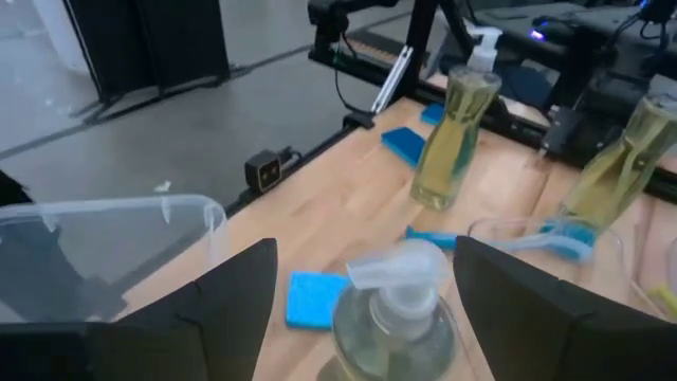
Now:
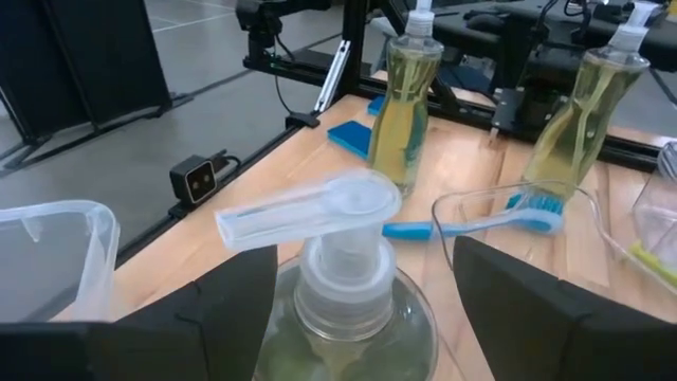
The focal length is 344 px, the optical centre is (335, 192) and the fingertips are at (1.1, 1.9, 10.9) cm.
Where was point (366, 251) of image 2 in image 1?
[422, 290]
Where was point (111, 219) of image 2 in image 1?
[220, 213]
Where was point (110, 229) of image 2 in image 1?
[220, 220]
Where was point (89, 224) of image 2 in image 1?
[205, 215]
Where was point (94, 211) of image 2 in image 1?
[209, 206]
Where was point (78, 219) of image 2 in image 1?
[198, 211]
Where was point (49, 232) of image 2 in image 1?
[177, 216]
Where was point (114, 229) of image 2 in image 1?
[223, 220]
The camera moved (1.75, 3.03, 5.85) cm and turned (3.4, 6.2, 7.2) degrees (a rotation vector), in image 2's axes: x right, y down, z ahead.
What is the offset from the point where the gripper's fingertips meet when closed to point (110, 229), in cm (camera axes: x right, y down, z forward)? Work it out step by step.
Same point in image 1: (220, 220)
Lens distortion: small
Without the rotation = (220, 220) rotated by (-3.4, -6.2, -7.2) degrees = (182, 260)
Disparity in x = 182 - 110 = 72 px
Pixels from centre = 182 - 335 = -153 px
Depth = (focal length * move right - pixels from centre * move ahead) / disparity = (344 * 1.75 - (-153) * 5.85) / 72 = (602 - (-895.05)) / 72 = 1497.05 / 72 = 20.8 cm
Right of the camera ~ -13.8 cm
Down from the camera ~ 2.2 cm
Offset = (right, down, depth) - fingertips = (-13.8, 2.2, 20.8) - (1.1, 1.9, 10.9) = (-14.9, 0.3, 9.9) cm
Would the fingertips close on that exact spot? no
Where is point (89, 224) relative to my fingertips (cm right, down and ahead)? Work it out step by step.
Same point in image 1: (205, 215)
Lens distortion: small
Without the rotation = (205, 215) rotated by (-3.4, -6.2, -7.2) degrees = (165, 257)
Disparity in x = 165 - 89 = 76 px
Pixels from centre = 165 - 335 = -170 px
Depth = (focal length * move right - pixels from centre * move ahead) / disparity = (344 * 1.75 - (-170) * 5.85) / 76 = (602 - (-994.5)) / 76 = 1596.5 / 76 = 21.0 cm
Right of the camera ~ -15.2 cm
Down from the camera ~ 2.0 cm
Offset = (right, down, depth) - fingertips = (-15.2, 2.0, 21.0) - (1.1, 1.9, 10.9) = (-16.3, 0.1, 10.1) cm
Would the fingertips close on that exact spot? no
